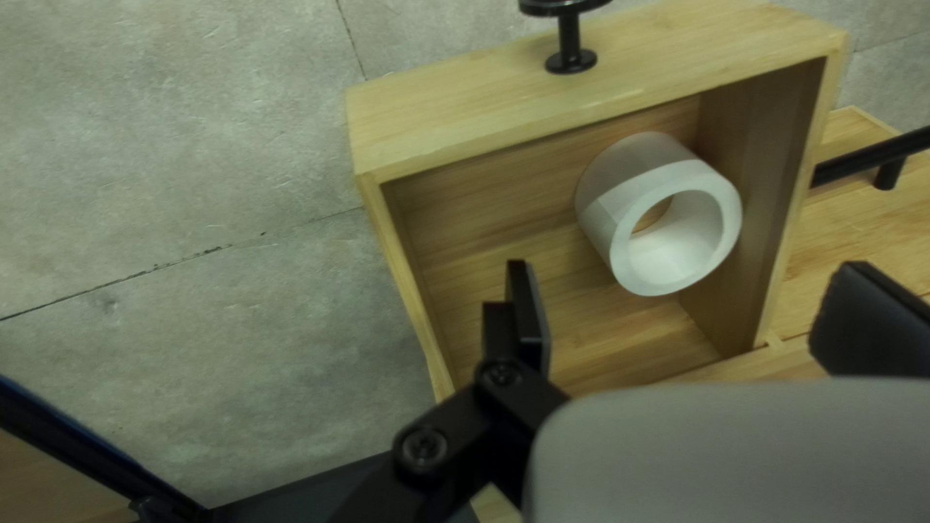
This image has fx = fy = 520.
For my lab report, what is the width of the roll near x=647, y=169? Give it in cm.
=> 5.7 cm
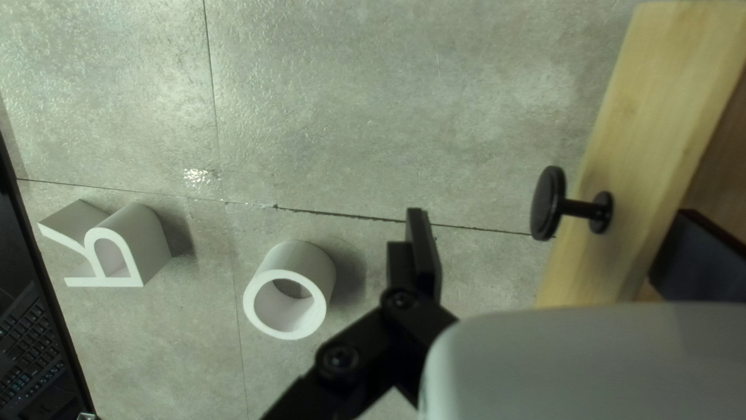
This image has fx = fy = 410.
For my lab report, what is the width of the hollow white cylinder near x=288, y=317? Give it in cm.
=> 5.7 cm
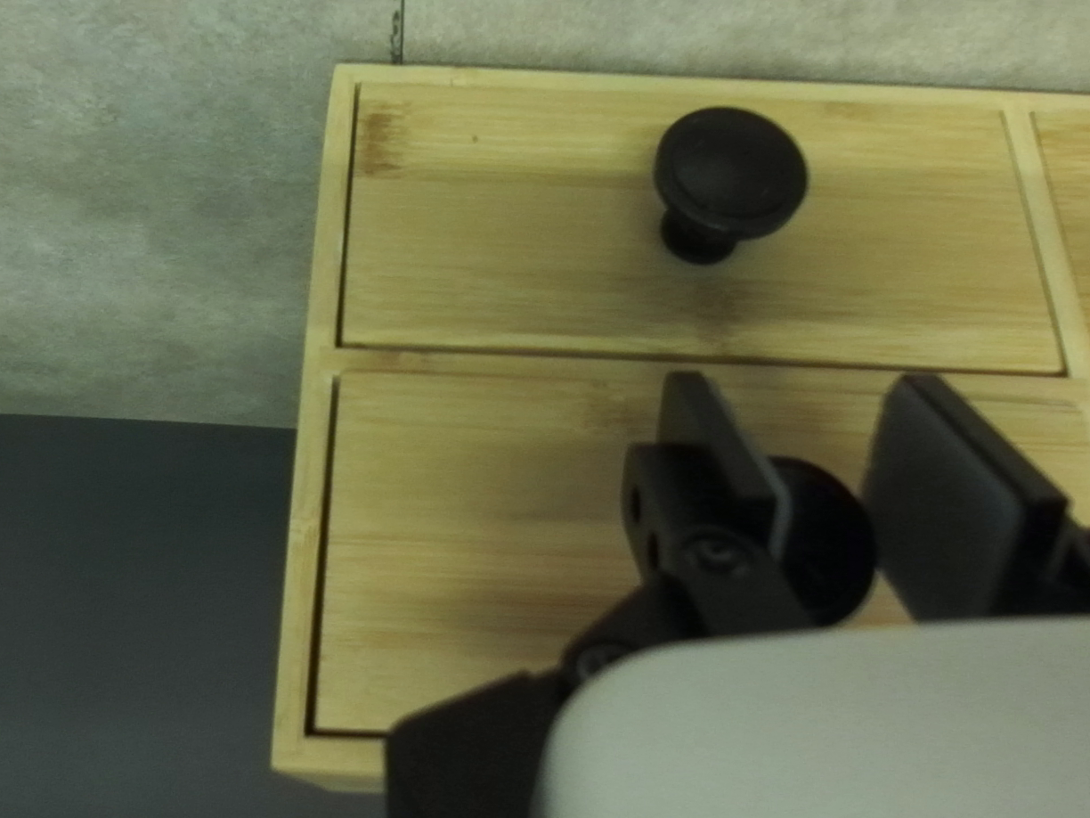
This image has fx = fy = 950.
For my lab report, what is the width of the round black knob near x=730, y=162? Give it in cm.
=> 2.9 cm
